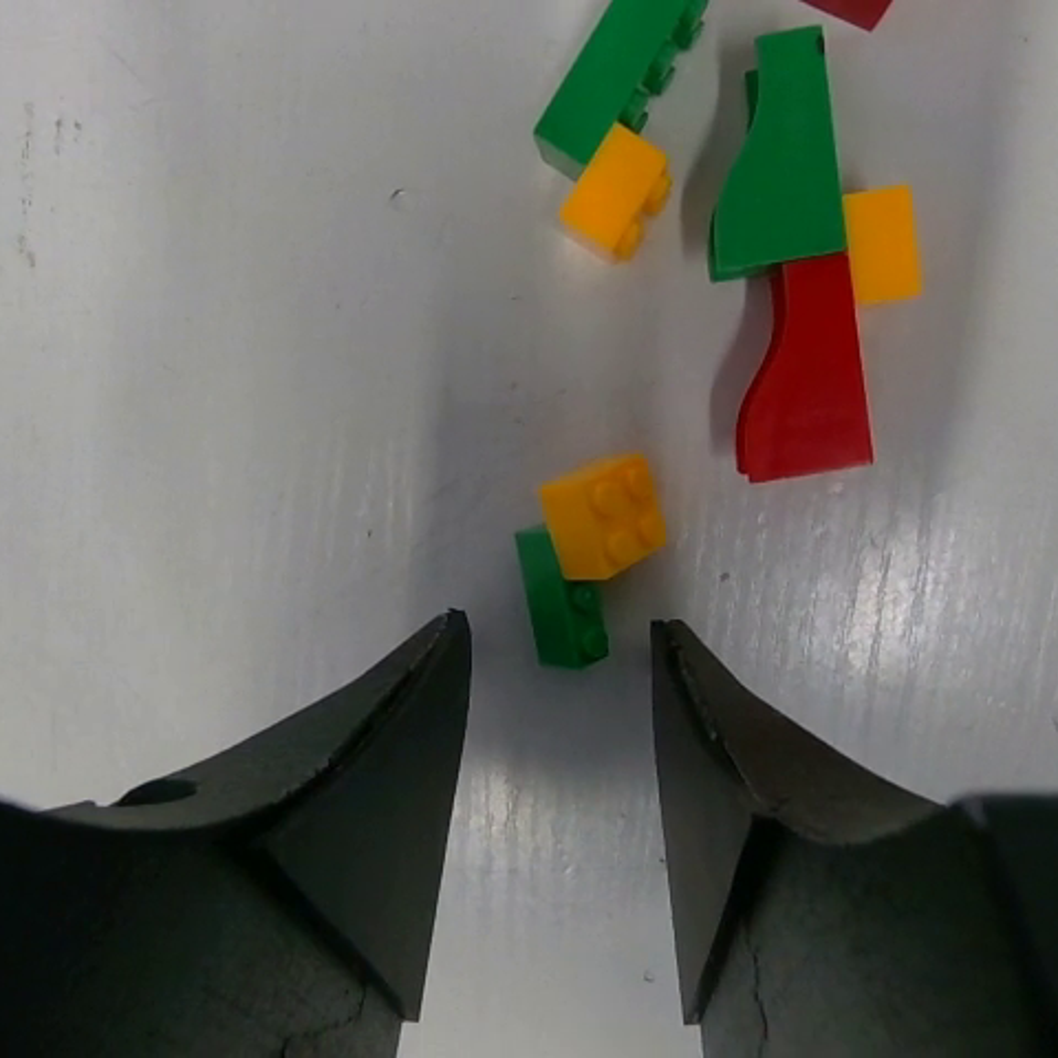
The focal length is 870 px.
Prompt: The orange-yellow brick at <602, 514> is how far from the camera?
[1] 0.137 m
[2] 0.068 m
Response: 1

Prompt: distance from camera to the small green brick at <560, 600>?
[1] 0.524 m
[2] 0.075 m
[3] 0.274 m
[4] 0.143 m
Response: 4

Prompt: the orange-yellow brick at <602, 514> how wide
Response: 0.018 m

